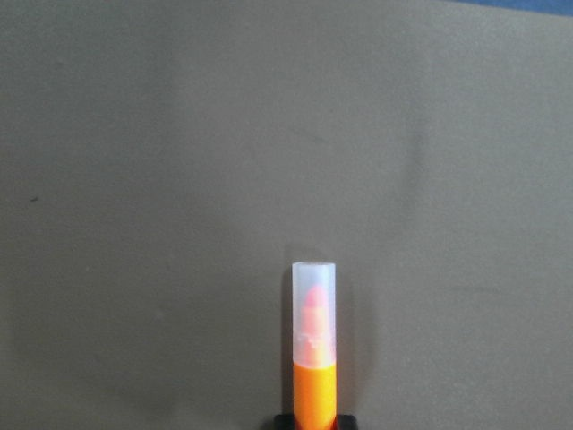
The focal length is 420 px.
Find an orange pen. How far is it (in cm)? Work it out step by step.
Position in the image: (313, 278)
Edges: (292, 346), (335, 345)
Apparent size = √((335 - 292)² + (346 - 345)²) = 43 px
Actual size ≈ 1.5 cm
Depth = focal length × actual size / apparent size = 420 × 1.5 / 43 = 14.7 cm
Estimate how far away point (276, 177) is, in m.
0.160
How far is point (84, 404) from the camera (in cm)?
15.7
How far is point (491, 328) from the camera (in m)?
0.158
